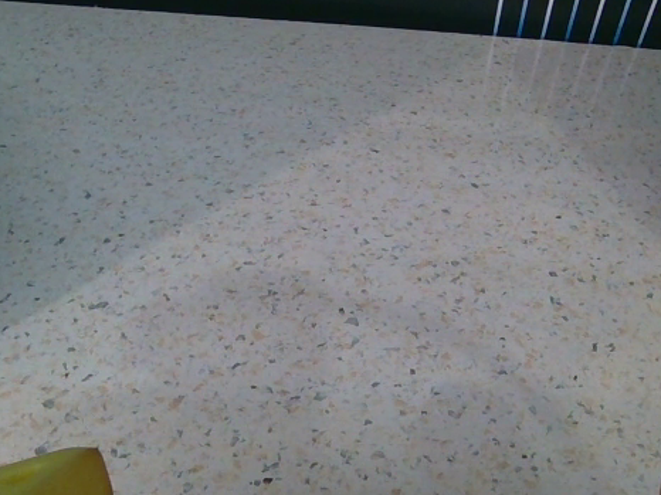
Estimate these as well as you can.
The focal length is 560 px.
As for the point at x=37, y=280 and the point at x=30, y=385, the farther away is the point at x=37, y=280.
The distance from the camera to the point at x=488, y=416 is 186 millimeters.
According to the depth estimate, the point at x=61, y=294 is 233 millimeters from the camera.
